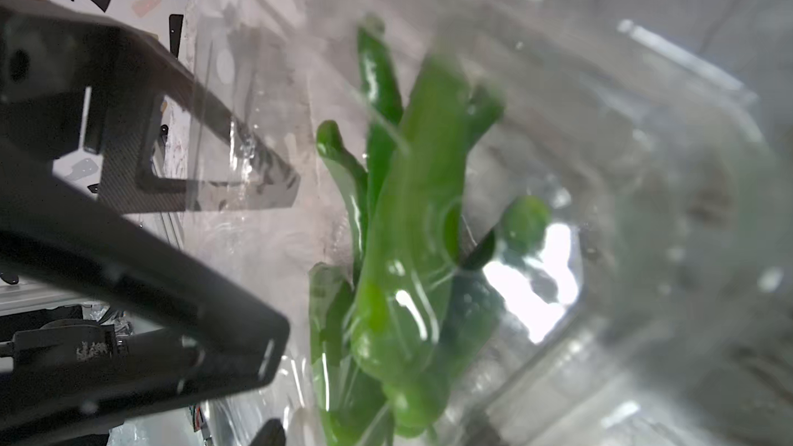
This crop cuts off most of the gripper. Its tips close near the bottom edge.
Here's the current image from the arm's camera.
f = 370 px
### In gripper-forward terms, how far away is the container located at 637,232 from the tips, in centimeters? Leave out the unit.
2.7

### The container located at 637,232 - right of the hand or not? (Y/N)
Y

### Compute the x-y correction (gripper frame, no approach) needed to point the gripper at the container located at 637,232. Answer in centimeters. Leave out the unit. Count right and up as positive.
6.9, 4.1

